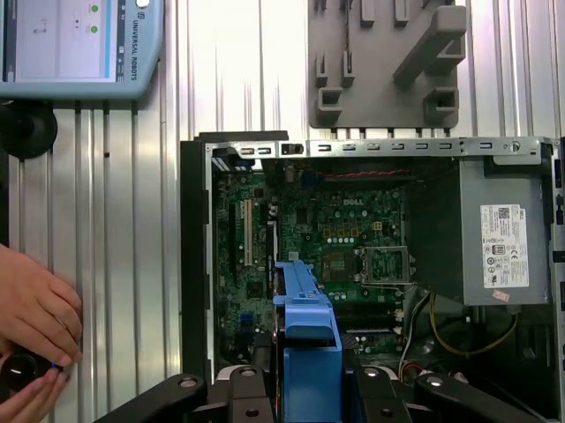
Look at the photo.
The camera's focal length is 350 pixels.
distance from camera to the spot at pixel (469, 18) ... 19.7in.
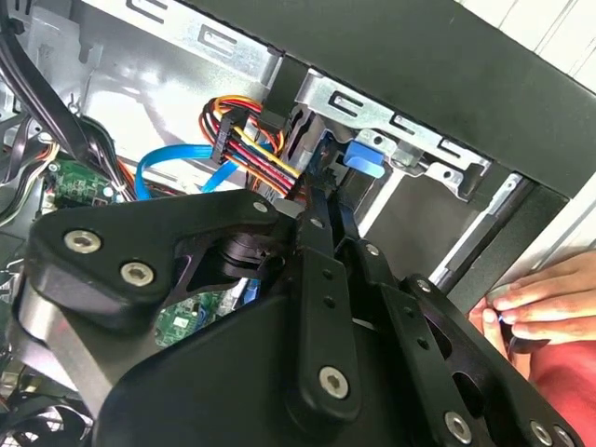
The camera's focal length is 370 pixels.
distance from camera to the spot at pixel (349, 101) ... 5.1in.
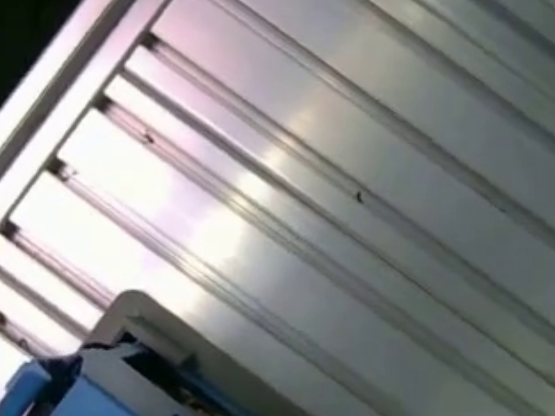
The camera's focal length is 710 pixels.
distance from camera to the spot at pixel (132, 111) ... 14.5in.
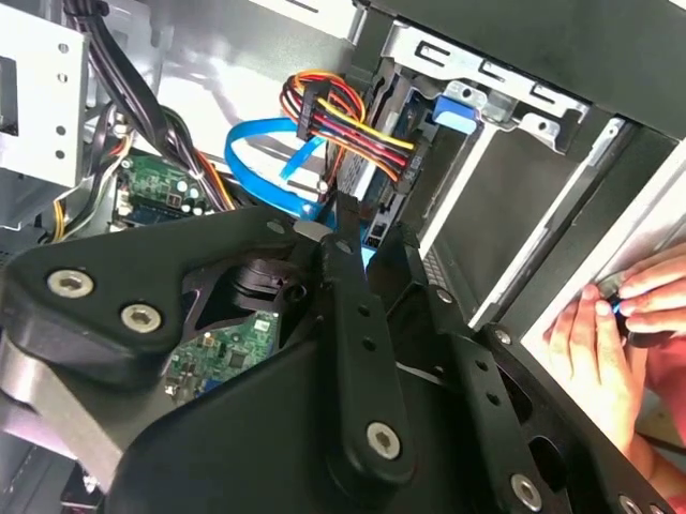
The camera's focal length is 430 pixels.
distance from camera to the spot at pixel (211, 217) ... 4.0in.
